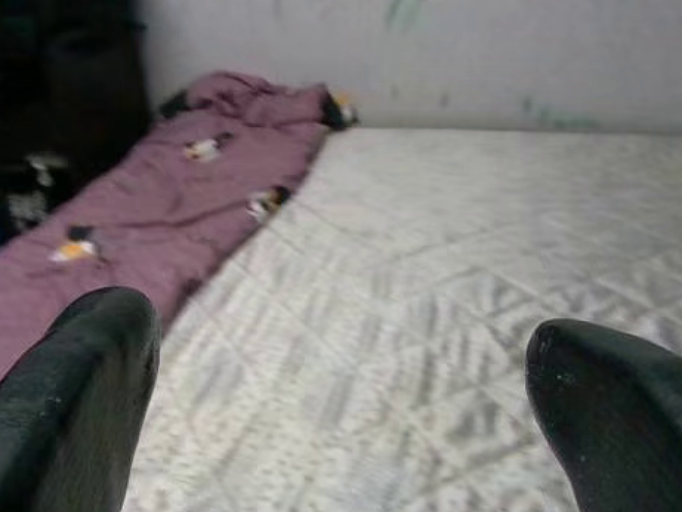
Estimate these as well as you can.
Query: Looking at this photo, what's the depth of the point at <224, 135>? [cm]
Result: 132.8 cm.
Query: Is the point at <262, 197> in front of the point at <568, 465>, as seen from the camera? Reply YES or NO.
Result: NO.
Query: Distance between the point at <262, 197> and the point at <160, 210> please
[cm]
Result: 17.8 cm.
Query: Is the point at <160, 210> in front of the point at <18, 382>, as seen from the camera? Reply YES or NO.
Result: NO.
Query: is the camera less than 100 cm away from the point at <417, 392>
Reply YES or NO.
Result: YES.
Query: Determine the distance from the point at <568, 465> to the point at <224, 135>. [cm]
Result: 130.6 cm.
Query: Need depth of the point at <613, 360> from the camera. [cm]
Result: 8.1 cm.
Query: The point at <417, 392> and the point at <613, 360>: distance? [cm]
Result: 58.0 cm.
